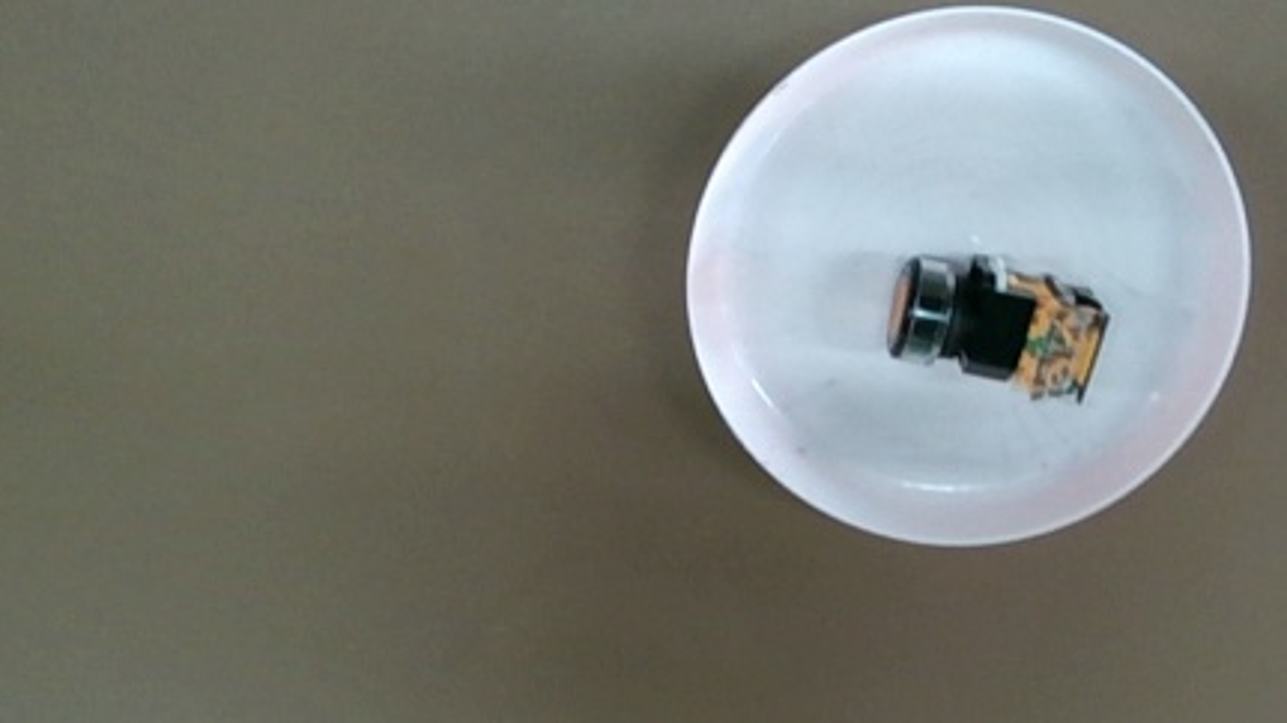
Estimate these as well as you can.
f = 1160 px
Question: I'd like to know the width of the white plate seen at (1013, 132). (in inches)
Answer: Approximately 7.2 inches.

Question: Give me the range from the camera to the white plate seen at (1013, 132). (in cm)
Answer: 37.6 centimeters or so.

